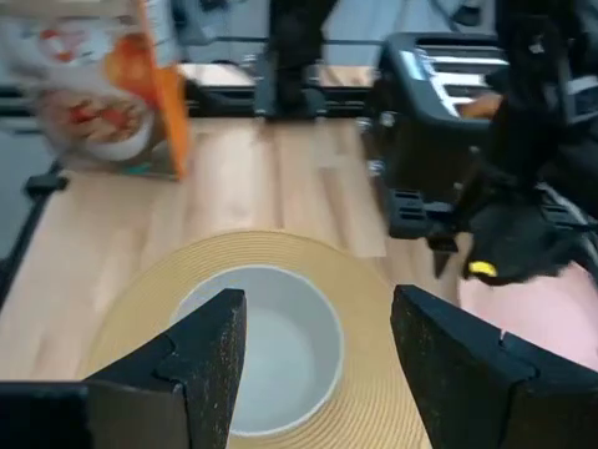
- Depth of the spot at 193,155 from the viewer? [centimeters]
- 65 cm
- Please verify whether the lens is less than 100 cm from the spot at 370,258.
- yep
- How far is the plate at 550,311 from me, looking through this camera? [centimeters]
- 51 cm
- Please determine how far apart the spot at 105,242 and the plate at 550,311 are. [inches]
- 22 in
